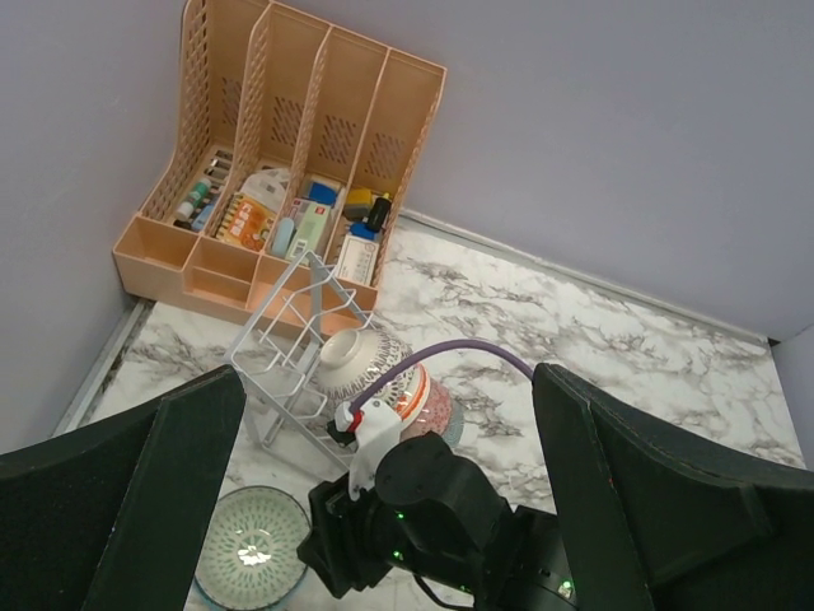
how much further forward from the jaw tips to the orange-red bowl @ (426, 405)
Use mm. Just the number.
182

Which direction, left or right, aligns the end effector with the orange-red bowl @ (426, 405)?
right

